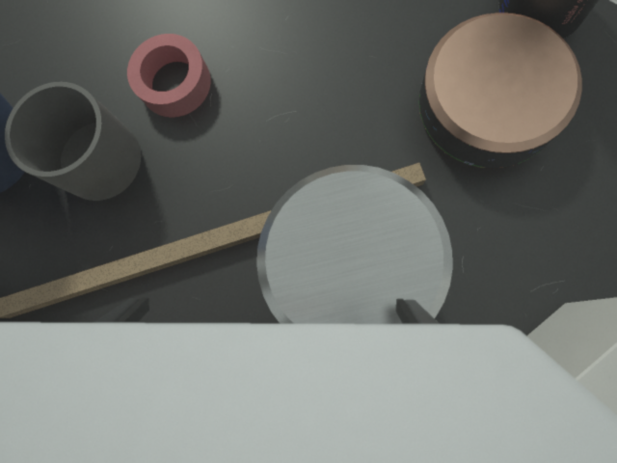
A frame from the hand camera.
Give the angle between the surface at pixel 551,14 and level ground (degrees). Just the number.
90

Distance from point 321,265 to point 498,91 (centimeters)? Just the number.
15.9

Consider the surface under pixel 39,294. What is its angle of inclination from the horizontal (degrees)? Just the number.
0

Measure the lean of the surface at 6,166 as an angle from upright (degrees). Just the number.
13

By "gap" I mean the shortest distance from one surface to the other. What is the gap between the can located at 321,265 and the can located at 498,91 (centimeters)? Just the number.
6.0

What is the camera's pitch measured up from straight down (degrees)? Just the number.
12

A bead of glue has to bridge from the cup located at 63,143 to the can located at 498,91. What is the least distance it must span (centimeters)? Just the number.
18.0

